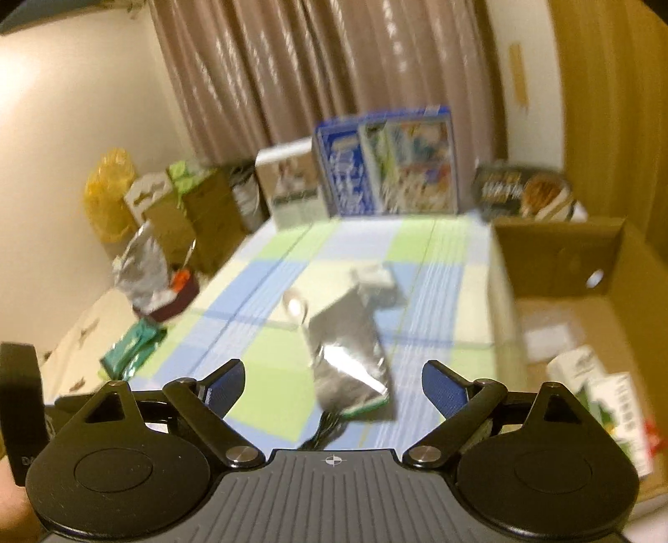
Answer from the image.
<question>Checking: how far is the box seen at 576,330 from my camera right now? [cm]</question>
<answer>31.8 centimeters</answer>
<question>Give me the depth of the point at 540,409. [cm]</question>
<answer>6.2 centimeters</answer>
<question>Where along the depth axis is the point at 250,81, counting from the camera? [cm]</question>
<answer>138.0 centimeters</answer>
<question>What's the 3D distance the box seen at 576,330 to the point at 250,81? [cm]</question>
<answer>175.6 centimeters</answer>
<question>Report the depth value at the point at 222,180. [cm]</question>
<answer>139.2 centimeters</answer>
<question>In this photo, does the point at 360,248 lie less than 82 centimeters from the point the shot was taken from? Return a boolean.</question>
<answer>true</answer>
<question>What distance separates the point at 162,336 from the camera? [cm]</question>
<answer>79.9 centimeters</answer>
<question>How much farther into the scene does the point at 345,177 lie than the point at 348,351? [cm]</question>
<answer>29.5 centimeters</answer>
